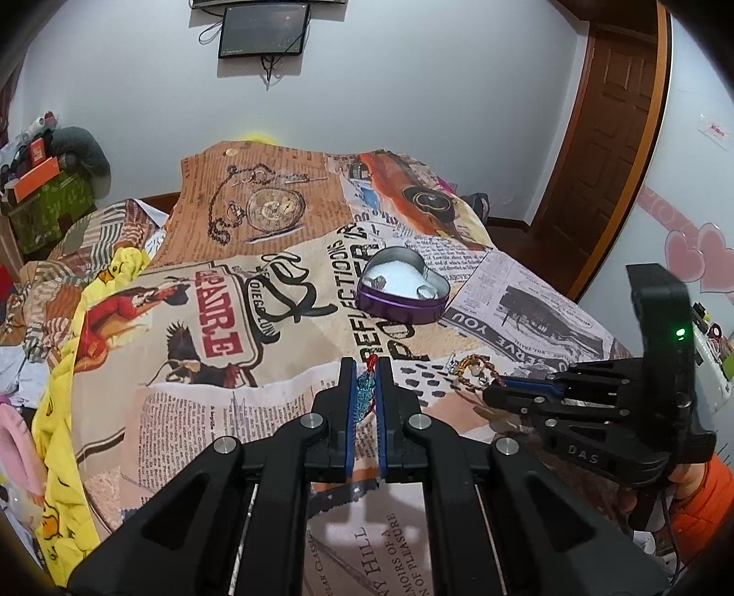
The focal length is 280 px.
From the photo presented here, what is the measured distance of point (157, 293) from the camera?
0.863 feet

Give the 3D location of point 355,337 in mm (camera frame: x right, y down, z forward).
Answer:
(-11, 38, 254)

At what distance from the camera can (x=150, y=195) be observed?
1.13m

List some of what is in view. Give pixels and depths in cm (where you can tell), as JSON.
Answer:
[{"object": "purple heart-shaped tin", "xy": [404, 286], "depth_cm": 30.5}, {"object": "wall screen", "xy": [264, 30]}, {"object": "wooden door", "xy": [605, 151]}]

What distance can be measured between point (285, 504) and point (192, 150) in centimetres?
155.9

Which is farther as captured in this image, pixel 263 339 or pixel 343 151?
pixel 343 151

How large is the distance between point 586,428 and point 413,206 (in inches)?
26.71

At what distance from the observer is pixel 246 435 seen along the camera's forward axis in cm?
17.1

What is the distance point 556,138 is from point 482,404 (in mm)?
2294

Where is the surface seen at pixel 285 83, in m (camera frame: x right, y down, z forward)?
(-0.390, -1.009, 1.024)

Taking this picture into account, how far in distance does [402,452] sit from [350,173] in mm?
811

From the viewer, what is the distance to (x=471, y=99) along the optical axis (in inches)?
50.51

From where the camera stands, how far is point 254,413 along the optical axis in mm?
188

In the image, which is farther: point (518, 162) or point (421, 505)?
point (518, 162)

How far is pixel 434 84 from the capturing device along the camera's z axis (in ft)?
3.90

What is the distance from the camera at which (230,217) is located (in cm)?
50.6

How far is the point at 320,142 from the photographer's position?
1.30 meters

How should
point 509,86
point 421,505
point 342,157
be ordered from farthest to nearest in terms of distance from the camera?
1. point 509,86
2. point 342,157
3. point 421,505
